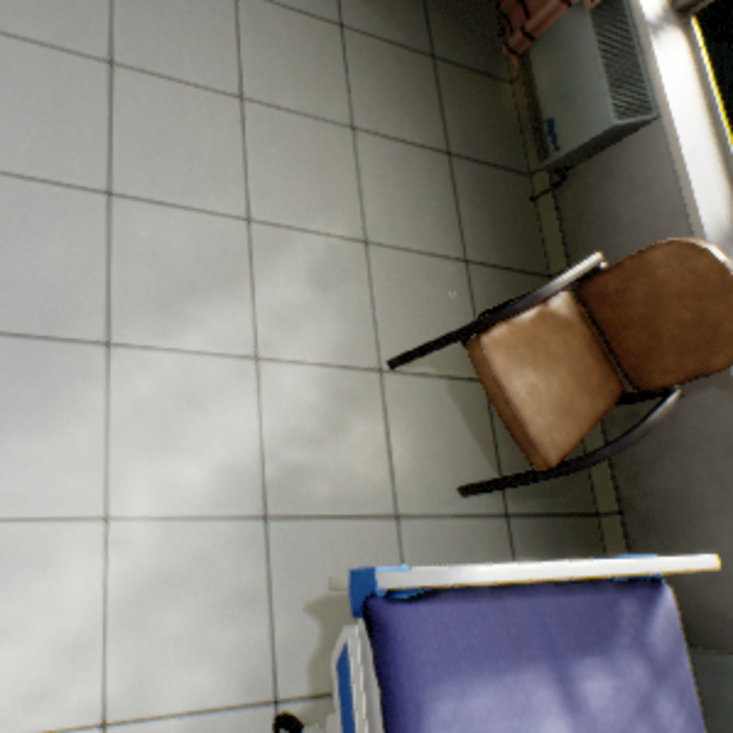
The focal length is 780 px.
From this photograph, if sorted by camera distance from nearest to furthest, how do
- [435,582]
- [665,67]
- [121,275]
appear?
[435,582] → [121,275] → [665,67]

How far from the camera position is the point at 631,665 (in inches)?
88.7

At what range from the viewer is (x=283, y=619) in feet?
7.74

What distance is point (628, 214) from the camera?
3.26 meters

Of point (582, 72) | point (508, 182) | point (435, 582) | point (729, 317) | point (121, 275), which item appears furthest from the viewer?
point (508, 182)

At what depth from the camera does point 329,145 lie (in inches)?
117

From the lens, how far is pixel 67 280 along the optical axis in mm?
2205

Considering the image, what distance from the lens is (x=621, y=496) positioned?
323 centimetres

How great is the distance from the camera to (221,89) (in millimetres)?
2738

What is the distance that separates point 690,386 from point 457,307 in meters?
0.86

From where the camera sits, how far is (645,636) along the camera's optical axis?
2320 millimetres

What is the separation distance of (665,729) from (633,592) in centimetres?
33

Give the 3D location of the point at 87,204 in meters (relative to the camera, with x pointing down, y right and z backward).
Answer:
(-0.51, -0.87, -2.30)

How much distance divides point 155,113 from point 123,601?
1.56m

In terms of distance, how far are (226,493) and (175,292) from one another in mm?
641

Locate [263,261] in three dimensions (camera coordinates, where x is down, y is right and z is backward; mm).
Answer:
(-371, -366, -2650)

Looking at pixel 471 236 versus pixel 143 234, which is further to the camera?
pixel 471 236

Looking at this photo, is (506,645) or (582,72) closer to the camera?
(506,645)

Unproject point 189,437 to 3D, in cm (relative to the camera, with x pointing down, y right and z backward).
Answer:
(20, -54, -232)

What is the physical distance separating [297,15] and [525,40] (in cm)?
110

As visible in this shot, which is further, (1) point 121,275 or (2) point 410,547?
(2) point 410,547

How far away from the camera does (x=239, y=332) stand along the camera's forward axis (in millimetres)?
2519

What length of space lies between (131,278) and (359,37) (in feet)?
5.28
